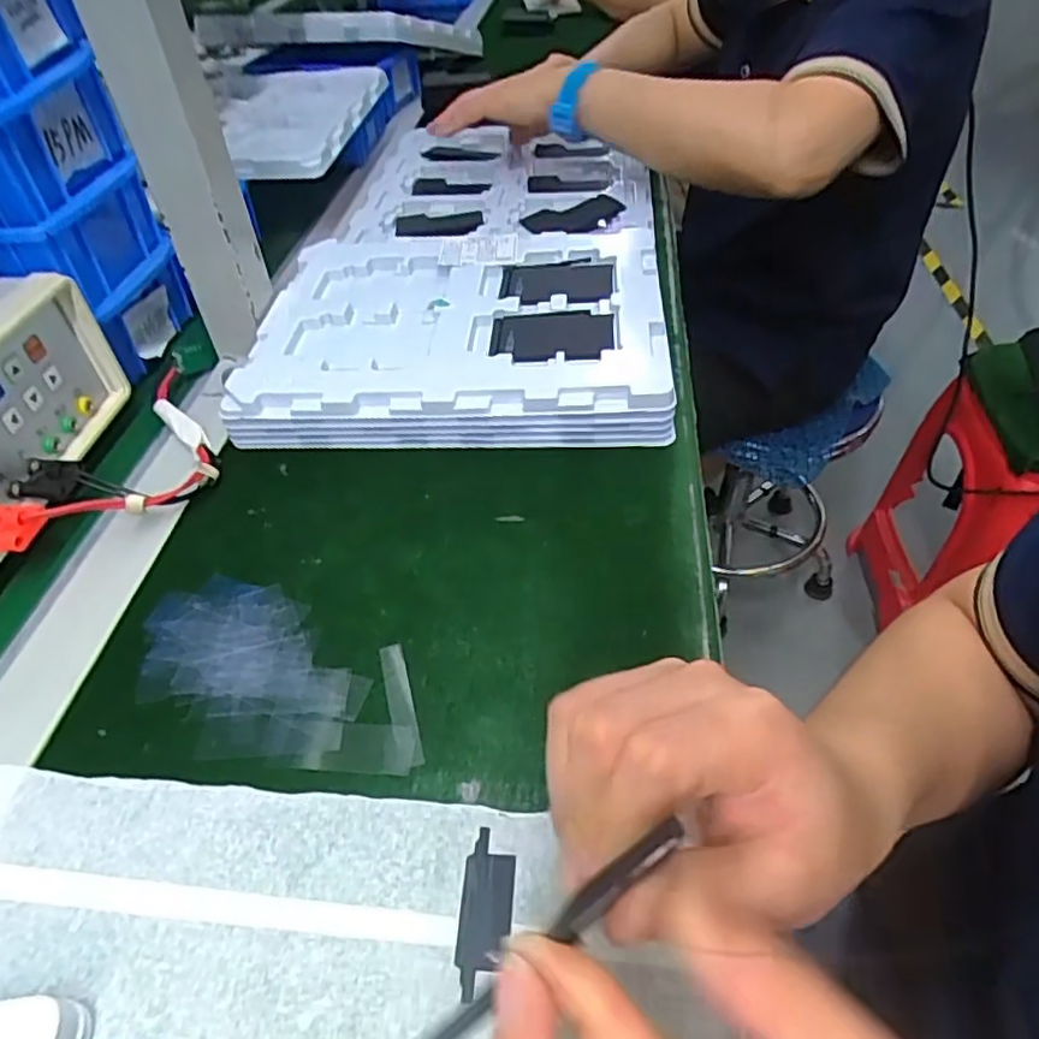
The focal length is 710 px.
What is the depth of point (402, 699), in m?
0.321
